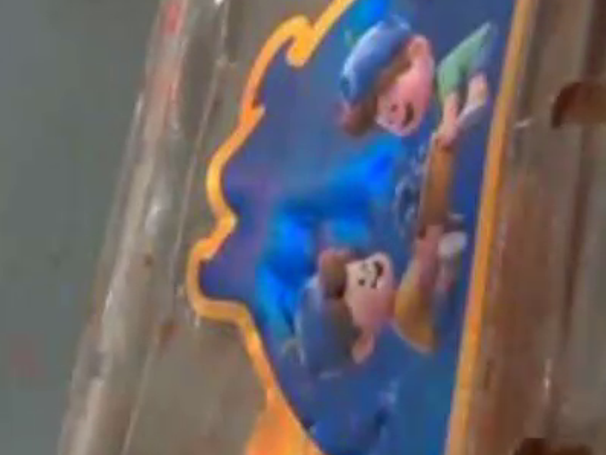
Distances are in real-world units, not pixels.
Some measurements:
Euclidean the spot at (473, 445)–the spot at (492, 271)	18 millimeters
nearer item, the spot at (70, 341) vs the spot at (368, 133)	the spot at (368, 133)
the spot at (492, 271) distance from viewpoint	106 millimeters
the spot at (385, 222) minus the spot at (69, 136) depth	-88 millimeters
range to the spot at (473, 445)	101 millimeters
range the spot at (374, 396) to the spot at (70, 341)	101 millimeters
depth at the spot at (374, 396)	108 millimeters
